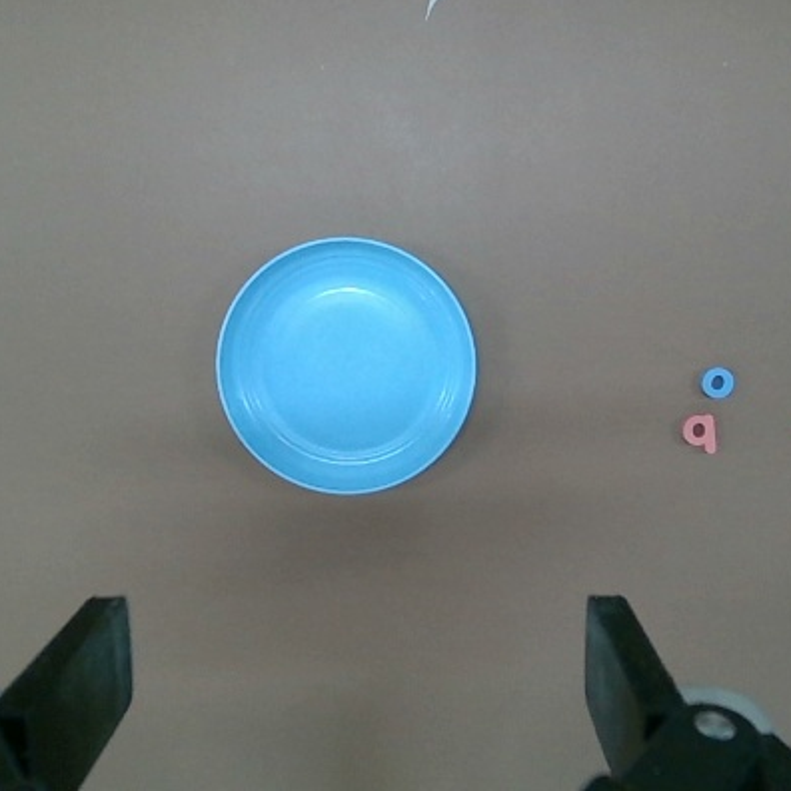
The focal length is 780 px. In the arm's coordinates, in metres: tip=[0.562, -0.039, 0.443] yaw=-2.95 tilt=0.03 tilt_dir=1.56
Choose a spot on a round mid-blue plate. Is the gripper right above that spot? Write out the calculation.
Round mid-blue plate: at (348, 342)
Going straight down, the gripper lands at: (400, 332)
Error right in the picture ≈ -0.041 m
Error up in the picture ≈ -0.007 m
Picture right, in the arm's axes = (cos(yaw), sin(yaw)) = (cos(-2.95), sin(-2.95)) = (-0.982, -0.190)
Picture up, in the arm's axes = (-sin(yaw), cos(yaw)) = (0.190, -0.982)
Move = error right * picture right + error up * picture up = -0.041 * (-0.982, -0.190) + (-0.007) * (0.190, -0.982) = (0.039, 0.015) m
Target = tip + move = (0.562, -0.039) + (0.039, 0.015) = (0.601, -0.024) m
Length of the move = sqrt(0.039^2 + 0.015^2) = 0.042 m
Lined up (within 0.02 m)? 0.042 >= 0.02, so no
